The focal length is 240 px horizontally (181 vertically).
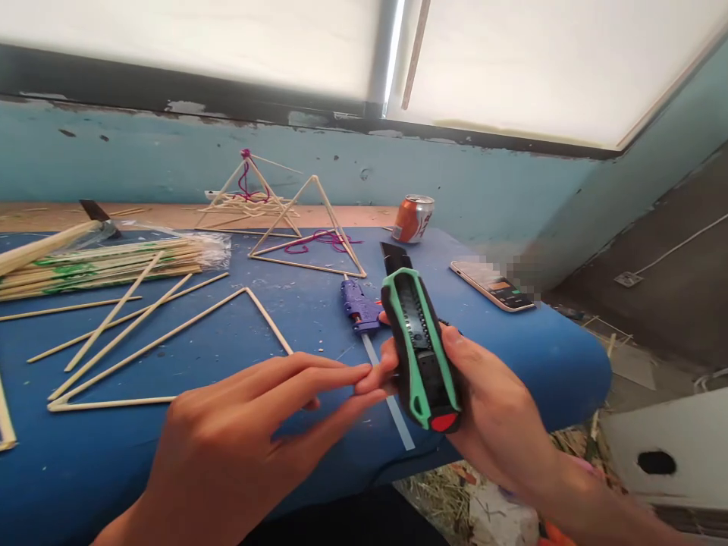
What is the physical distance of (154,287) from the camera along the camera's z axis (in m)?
0.323

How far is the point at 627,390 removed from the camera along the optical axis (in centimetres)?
106.8

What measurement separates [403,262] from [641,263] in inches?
73.80

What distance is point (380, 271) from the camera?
398 millimetres

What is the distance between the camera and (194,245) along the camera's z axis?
0.374 meters

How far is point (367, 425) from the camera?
0.690 ft

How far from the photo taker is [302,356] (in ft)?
0.507

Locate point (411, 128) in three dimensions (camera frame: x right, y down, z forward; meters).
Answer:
(0.119, -0.475, 0.589)

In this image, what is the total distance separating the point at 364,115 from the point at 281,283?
0.546 metres

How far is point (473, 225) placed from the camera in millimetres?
943

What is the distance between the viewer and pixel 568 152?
29.33 inches

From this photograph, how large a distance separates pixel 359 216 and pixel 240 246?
0.301 meters

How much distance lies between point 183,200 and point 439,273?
0.630m

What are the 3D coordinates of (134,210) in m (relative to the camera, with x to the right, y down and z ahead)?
(-0.469, -0.170, 0.525)

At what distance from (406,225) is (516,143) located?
1.899 ft

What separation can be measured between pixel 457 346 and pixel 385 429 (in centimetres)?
13.5

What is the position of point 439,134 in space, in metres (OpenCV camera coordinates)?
(0.199, -0.481, 0.619)

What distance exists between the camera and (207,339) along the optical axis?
0.265 meters
